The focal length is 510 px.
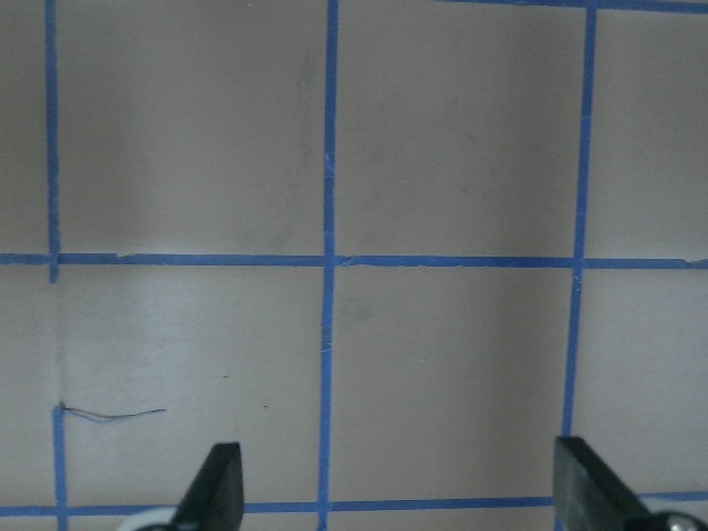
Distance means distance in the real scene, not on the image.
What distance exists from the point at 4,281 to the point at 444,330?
1.327 ft

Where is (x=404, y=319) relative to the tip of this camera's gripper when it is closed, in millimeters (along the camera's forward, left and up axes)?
(328, -35, 8)

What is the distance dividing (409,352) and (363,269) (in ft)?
0.30

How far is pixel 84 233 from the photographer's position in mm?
461

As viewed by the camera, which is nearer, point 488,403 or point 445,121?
point 445,121

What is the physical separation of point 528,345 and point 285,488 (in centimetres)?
27.3

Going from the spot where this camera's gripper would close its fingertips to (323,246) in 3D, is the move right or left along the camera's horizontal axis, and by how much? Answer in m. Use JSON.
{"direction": "left", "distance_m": 0.041}

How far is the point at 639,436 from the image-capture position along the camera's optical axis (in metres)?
0.52

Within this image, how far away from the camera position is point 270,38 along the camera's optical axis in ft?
1.49

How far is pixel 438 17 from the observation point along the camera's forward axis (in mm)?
460

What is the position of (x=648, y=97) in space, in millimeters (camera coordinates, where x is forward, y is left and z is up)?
(480, -275, 159)

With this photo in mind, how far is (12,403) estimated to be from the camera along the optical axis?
472mm

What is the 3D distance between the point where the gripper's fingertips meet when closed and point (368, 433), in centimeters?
35.3

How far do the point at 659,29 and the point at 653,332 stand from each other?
0.942 ft

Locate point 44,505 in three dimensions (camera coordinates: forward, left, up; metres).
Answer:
(0.484, 0.294, -0.226)

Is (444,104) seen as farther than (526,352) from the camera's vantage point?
No

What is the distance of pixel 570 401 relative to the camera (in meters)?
0.51

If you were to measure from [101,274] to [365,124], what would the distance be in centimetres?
27.6

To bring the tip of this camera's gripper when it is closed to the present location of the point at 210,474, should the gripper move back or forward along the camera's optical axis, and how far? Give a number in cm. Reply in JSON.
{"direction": "back", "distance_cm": 3.4}

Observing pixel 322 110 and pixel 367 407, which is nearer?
pixel 322 110

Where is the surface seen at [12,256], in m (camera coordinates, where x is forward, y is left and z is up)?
(0.459, 0.307, 0.010)

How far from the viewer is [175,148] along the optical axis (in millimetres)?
458

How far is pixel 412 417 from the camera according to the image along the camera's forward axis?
0.50m

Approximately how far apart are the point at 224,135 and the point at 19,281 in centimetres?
22.7

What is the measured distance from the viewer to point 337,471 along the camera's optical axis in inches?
19.69
